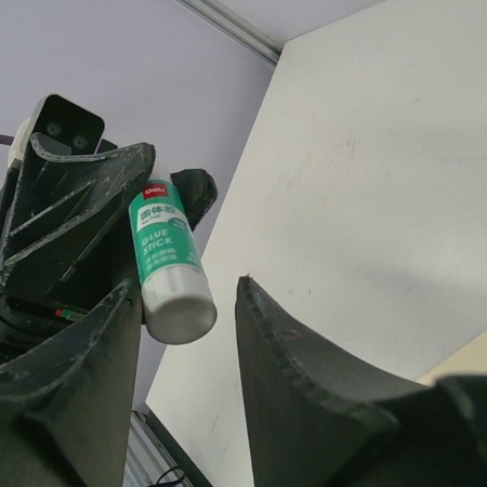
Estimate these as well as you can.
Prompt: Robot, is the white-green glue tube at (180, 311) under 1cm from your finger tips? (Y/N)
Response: N

